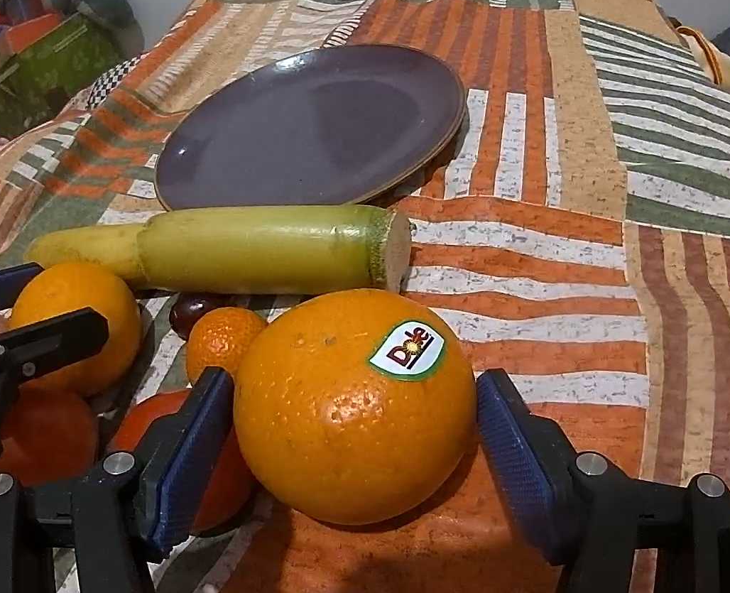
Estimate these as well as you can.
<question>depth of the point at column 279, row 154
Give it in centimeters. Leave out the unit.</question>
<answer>25.2</answer>
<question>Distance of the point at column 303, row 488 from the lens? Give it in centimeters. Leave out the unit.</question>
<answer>9.7</answer>
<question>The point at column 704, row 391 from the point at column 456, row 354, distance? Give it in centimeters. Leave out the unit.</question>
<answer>9.9</answer>
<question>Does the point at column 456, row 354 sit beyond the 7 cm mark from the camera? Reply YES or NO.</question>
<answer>YES</answer>
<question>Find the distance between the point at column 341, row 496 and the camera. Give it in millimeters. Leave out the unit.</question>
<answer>95</answer>
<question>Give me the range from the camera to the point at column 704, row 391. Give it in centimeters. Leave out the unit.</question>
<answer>11.8</answer>
